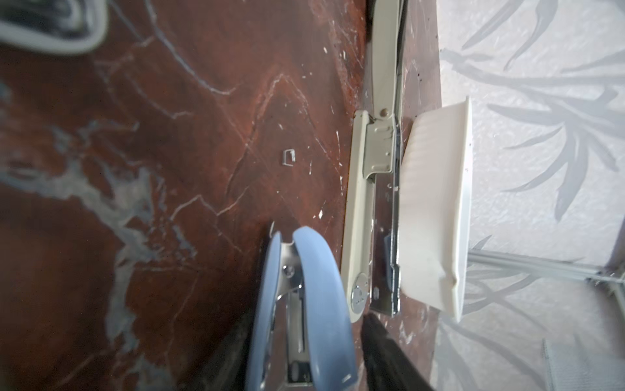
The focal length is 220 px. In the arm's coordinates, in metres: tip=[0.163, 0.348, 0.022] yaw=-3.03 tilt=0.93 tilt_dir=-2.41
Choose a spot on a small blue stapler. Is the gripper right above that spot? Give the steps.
Small blue stapler: at (318, 305)
Spot straight below the gripper: (301, 323)
Gap right in the picture ≈ -0.006 m (measured parallel to the ground, though from here the point appears right of the landing spot)
Gap up in the picture ≈ 0.013 m
Picture right, in the arm's axes = (cos(yaw), sin(yaw)) = (cos(-3.03), sin(-3.03)) = (-0.994, -0.111)
Picture up, in the arm's axes = (-sin(yaw), cos(yaw)) = (0.111, -0.994)
Move = gap right * picture right + gap up * picture up = -0.006 * (-0.994, -0.111) + 0.013 * (0.111, -0.994) = (0.007, -0.012) m
New position = tip + move = (0.163, 0.348) + (0.007, -0.012) = (0.170, 0.336) m
Distance to move = sqrt(0.007^2 + (-0.012)^2) = 0.014 m
Lined up (within 0.02 m)? 0.014 < 0.02, so yes
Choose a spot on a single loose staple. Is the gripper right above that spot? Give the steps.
Single loose staple: at (288, 157)
Spot straight below the gripper: (301, 323)
Gap right in the picture ≈ 0.011 m (measured parallel to the ground, though from here the point appears left of the landing spot)
Gap up in the picture ≈ 0.070 m
Picture right, in the arm's axes = (cos(yaw), sin(yaw)) = (cos(-3.03), sin(-3.03)) = (-0.994, -0.111)
Picture up, in the arm's axes = (-sin(yaw), cos(yaw)) = (0.111, -0.994)
Move = gap right * picture right + gap up * picture up = 0.011 * (-0.994, -0.111) + 0.070 * (0.111, -0.994) = (-0.003, -0.071) m
New position = tip + move = (0.163, 0.348) + (-0.003, -0.071) = (0.160, 0.277) m
Distance to move = sqrt((-0.003)^2 + (-0.071)^2) = 0.071 m
Lined up (within 0.02 m)? 0.071 >= 0.02, so no
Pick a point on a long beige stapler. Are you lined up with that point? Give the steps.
Long beige stapler: at (371, 170)
Spot straight below the gripper: (301, 323)
Gap right in the picture ≈ 0.086 m
Gap up in the picture ≈ 0.070 m
Picture right, in the arm's axes = (cos(yaw), sin(yaw)) = (cos(-3.03), sin(-3.03)) = (-0.994, -0.111)
Picture up, in the arm's axes = (-sin(yaw), cos(yaw)) = (0.111, -0.994)
Move = gap right * picture right + gap up * picture up = 0.086 * (-0.994, -0.111) + 0.070 * (0.111, -0.994) = (-0.078, -0.079) m
New position = tip + move = (0.163, 0.348) + (-0.078, -0.079) = (0.085, 0.269) m
Distance to move = sqrt((-0.078)^2 + (-0.079)^2) = 0.111 m
Lined up (within 0.02 m)? 0.111 >= 0.02, so no
